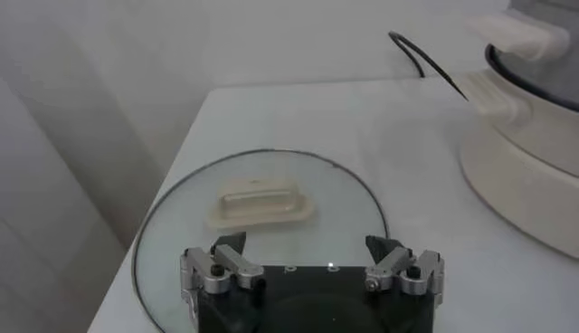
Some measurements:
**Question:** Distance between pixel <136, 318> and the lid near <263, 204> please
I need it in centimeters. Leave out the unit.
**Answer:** 16.3

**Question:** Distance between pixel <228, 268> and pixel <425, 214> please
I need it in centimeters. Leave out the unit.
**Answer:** 27.7

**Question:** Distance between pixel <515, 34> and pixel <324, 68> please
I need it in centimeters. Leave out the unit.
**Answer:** 39.6

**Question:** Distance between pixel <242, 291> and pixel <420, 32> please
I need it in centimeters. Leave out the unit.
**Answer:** 60.0

